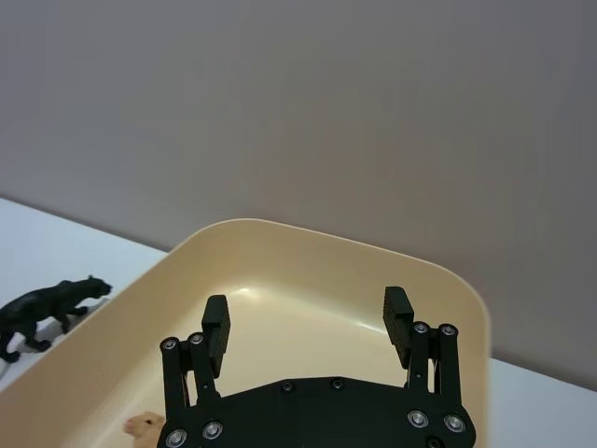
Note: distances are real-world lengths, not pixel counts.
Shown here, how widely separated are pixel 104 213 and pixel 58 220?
0.07m

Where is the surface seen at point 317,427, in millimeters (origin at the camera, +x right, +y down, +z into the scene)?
(5, 55, 99)

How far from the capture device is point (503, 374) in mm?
309

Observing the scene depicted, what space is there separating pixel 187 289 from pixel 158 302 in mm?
33

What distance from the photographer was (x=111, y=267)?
420 mm

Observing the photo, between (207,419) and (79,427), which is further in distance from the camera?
(79,427)

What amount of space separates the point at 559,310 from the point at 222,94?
0.32m

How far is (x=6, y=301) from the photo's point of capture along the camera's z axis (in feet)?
1.22

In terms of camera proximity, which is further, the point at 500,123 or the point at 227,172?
the point at 227,172

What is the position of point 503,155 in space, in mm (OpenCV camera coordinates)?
(134, -45, 241)

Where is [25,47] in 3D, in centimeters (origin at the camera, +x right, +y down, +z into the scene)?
(-27.6, -17.7, 36.4)

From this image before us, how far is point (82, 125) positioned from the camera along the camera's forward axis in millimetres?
398

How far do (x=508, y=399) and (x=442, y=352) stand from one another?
0.21 m

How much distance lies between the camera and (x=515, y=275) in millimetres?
278

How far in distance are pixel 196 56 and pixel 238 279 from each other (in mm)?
207

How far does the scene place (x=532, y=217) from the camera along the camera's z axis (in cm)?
25.2

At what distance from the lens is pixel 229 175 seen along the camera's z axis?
0.35 metres

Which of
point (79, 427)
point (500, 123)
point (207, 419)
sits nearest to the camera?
point (207, 419)

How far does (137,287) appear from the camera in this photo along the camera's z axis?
0.928 feet

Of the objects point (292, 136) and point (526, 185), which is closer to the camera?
point (526, 185)

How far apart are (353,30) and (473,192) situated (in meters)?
0.14

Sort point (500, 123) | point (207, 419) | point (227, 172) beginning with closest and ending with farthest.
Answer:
1. point (207, 419)
2. point (500, 123)
3. point (227, 172)

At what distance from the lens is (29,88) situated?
0.40m
